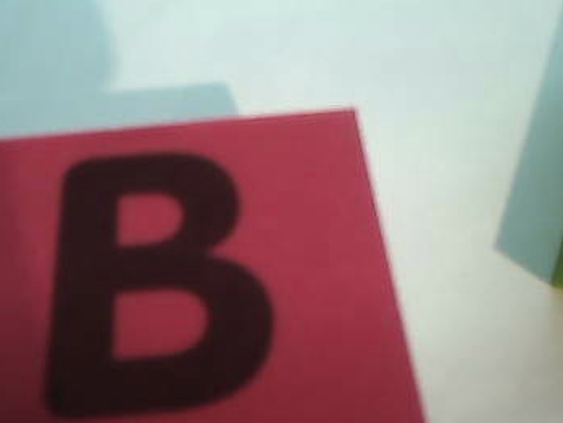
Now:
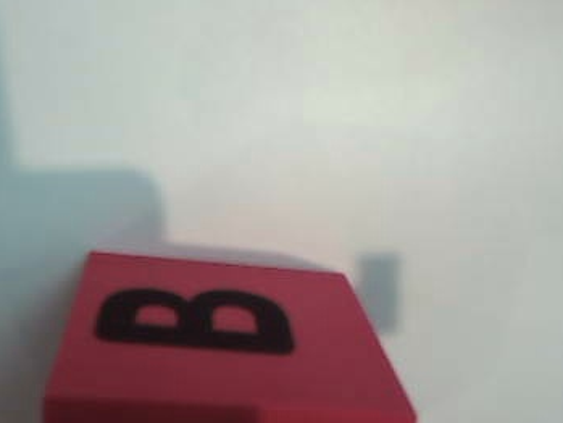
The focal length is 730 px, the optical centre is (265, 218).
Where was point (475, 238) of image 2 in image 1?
out of view
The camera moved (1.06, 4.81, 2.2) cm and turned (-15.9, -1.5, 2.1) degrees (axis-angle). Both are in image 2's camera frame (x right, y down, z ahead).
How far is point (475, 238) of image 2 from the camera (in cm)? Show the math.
In image 1: out of view, so can't triangulate
Depth ≈ 14.7 cm
